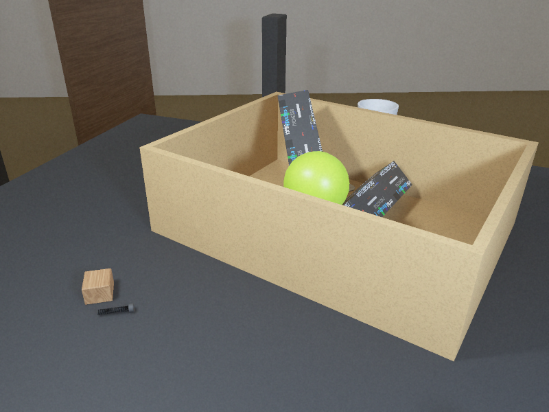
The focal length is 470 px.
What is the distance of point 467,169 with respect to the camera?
2.140 ft

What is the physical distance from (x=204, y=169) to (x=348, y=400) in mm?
279

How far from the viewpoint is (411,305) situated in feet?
1.443

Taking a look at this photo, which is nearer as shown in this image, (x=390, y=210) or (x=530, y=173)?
(x=390, y=210)

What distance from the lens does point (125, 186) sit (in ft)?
2.446

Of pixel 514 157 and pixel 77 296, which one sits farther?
pixel 514 157

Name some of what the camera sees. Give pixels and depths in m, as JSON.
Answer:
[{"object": "block", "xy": [97, 286], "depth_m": 0.495}, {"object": "bolt", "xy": [117, 310], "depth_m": 0.487}]

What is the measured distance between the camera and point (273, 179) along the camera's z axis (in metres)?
0.764

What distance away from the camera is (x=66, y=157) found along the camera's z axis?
843 millimetres

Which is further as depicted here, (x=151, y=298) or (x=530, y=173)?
(x=530, y=173)

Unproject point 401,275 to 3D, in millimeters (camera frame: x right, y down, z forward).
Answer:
(116, 64, 433)

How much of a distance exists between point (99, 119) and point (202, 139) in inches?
89.12

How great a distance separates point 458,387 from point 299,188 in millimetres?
237

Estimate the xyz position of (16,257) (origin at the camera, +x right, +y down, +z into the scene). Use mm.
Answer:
(-317, 63, 577)

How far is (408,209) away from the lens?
681 millimetres

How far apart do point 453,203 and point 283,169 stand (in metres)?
0.277

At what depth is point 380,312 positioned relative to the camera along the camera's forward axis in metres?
0.464

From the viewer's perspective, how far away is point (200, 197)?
1.794 ft
